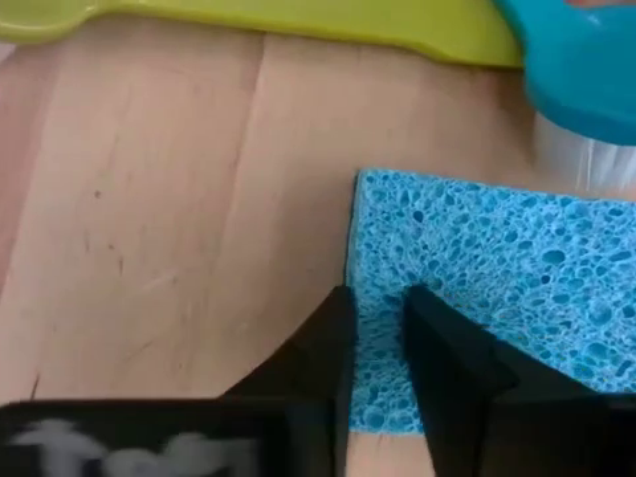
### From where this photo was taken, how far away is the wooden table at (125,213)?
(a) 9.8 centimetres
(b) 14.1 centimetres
a

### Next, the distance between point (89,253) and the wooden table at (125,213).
1.1 centimetres

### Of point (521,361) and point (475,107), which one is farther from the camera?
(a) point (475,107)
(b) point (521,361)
a

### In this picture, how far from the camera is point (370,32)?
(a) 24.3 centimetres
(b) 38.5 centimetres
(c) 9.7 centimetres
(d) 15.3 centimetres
c

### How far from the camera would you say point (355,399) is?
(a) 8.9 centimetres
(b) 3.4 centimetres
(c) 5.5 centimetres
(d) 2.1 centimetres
a

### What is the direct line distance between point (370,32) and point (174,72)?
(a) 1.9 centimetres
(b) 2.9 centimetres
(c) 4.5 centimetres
c

